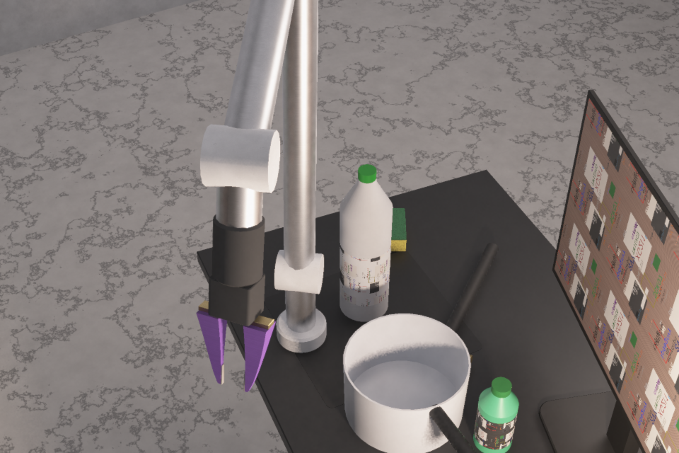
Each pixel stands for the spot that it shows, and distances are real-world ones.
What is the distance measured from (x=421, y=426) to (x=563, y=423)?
251 mm

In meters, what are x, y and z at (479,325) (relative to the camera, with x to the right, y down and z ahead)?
(0.250, 0.176, 1.774)

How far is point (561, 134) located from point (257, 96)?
8.394ft

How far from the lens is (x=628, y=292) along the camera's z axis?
4.632ft

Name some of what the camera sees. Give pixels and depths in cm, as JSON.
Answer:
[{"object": "pot", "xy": [407, 380], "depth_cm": 167.4}]

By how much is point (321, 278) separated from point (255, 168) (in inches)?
25.71

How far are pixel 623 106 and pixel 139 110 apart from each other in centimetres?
174.7

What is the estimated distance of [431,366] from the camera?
1.693 m

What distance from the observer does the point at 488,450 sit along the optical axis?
5.125 ft

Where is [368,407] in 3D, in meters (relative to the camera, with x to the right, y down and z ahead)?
(0.044, 0.275, 1.517)

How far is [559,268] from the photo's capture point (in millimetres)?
1674

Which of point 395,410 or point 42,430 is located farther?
point 42,430

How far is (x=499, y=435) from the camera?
1533mm

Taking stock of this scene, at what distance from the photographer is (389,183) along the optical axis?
10.734 ft

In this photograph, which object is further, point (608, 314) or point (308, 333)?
point (308, 333)

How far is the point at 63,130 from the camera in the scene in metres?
3.488

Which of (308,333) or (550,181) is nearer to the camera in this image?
(308,333)

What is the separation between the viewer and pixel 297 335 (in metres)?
1.706
